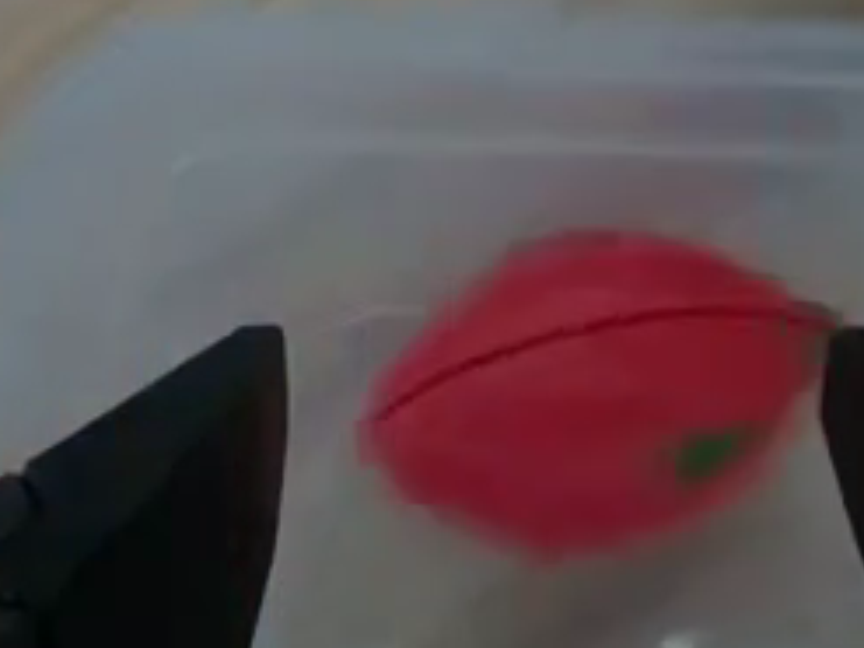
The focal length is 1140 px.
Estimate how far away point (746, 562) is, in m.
0.203
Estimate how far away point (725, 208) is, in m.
0.219
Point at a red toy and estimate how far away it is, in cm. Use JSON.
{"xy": [575, 394], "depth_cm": 16.3}
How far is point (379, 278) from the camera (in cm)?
22.0
